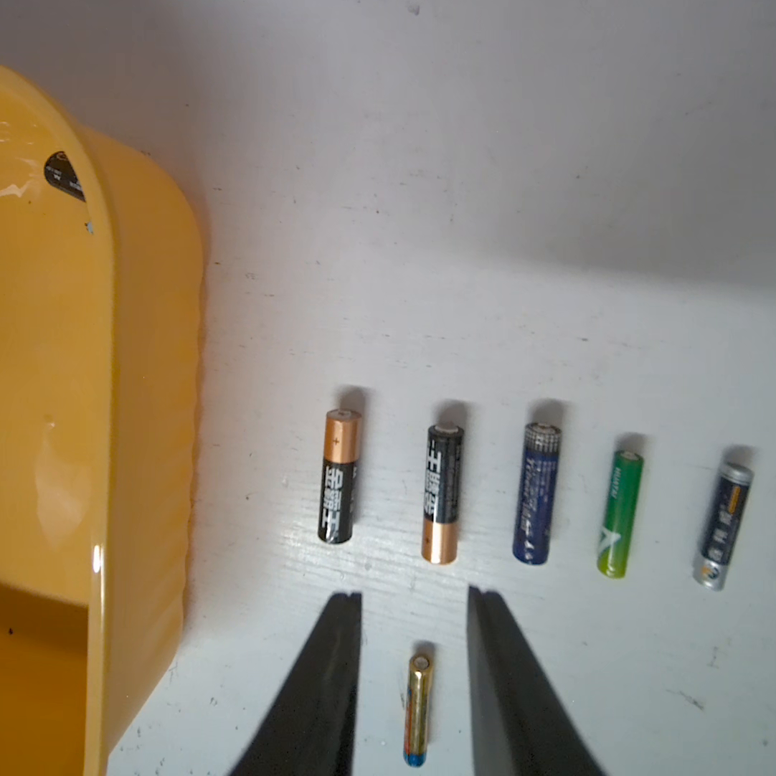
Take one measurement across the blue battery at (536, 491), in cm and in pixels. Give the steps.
True size ≈ 4.9 cm
Edges: (529, 564), (544, 423)
Apparent size = √((544 - 529)² + (564 - 423)²) = 142 px
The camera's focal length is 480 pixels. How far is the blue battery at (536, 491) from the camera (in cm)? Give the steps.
Distance = focal length · true size / apparent size = 480 · 4.9 / 142 = 16.6 cm
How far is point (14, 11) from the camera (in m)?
0.195
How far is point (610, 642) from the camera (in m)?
0.188
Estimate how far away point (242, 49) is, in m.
0.183
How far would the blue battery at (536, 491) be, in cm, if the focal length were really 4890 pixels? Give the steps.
Distance = focal length · true size / apparent size = 4890 · 4.9 / 142 = 168.7 cm
